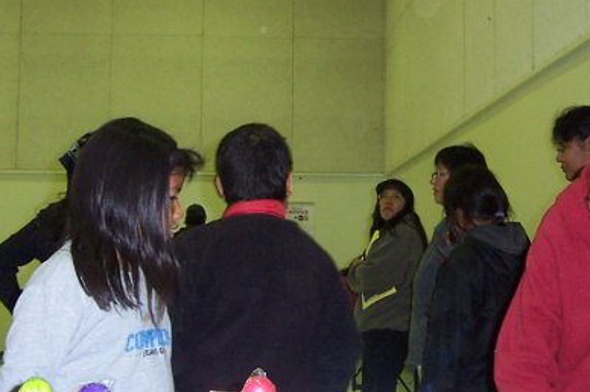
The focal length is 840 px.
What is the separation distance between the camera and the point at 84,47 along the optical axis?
32.9 feet

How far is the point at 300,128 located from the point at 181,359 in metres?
8.17

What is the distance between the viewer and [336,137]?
395 inches

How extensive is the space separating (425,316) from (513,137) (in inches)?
81.9

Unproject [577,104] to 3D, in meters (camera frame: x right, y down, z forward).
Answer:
(1.48, -0.48, 4.32)

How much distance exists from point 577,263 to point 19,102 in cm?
918

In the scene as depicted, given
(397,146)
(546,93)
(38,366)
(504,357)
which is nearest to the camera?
(38,366)

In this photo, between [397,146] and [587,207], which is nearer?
[587,207]

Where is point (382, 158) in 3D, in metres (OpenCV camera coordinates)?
(1.05, -0.45, 10.02)

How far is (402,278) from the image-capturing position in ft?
15.1

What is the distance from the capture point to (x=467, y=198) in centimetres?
277

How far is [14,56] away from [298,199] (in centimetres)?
371

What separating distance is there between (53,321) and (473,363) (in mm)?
1547

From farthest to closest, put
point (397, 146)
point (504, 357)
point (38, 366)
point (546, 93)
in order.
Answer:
point (397, 146), point (546, 93), point (504, 357), point (38, 366)

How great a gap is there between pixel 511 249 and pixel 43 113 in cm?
822

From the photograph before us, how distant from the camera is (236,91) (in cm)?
1000

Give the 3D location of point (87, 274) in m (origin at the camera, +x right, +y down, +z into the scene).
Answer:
(-0.36, 0.14, 1.50)

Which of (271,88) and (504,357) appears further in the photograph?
(271,88)

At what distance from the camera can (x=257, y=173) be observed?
6.68ft

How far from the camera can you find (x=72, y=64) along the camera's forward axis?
32.8 feet

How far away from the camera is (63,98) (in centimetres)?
997

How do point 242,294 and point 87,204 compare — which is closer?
point 87,204

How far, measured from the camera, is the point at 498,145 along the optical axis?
568cm
